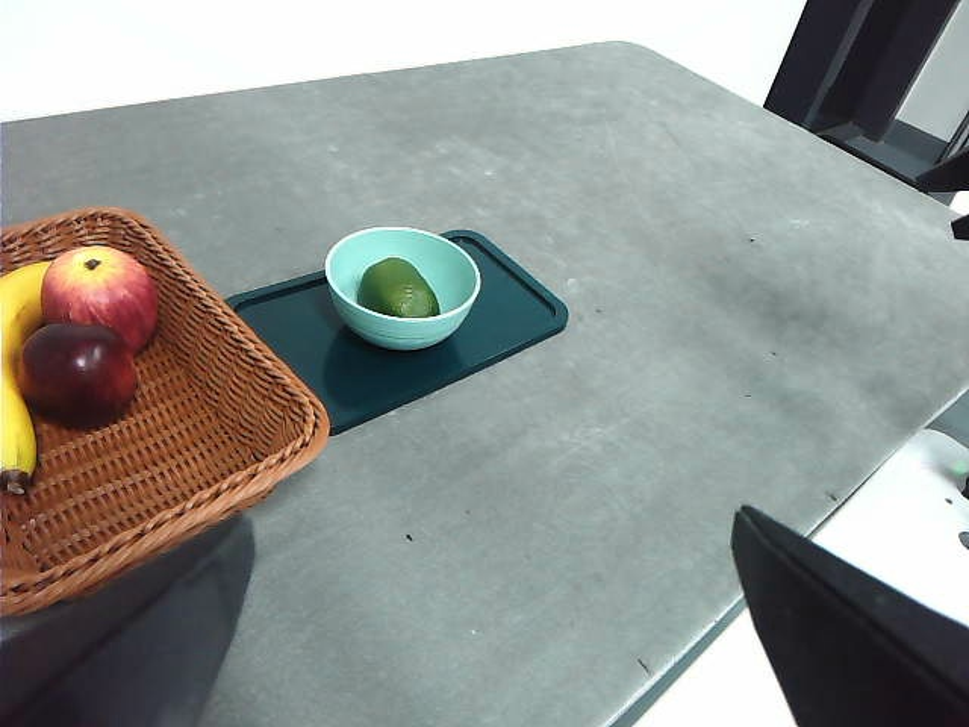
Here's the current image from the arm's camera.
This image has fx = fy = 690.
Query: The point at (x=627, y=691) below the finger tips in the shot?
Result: yes
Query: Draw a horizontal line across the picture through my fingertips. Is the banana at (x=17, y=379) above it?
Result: yes
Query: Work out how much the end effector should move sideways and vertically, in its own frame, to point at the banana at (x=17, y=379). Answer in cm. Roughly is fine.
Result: left 29, then down 8
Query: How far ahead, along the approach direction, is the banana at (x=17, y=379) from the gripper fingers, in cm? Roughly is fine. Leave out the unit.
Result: 28
